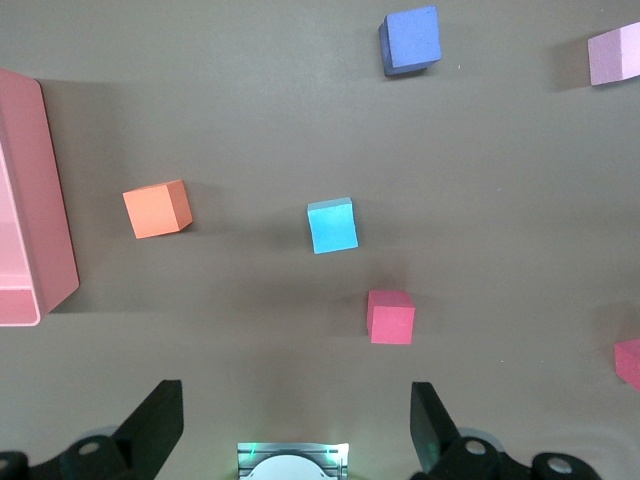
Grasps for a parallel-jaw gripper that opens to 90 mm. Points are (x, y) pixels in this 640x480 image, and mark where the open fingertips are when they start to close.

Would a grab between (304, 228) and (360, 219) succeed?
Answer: Yes

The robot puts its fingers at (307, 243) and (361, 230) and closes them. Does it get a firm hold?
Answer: Yes

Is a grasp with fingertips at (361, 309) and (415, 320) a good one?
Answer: Yes

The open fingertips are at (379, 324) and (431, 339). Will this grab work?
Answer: No

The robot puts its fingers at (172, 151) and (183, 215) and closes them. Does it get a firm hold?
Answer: No

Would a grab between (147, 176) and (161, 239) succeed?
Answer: Yes

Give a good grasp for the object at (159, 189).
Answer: [[138, 181], [181, 233]]

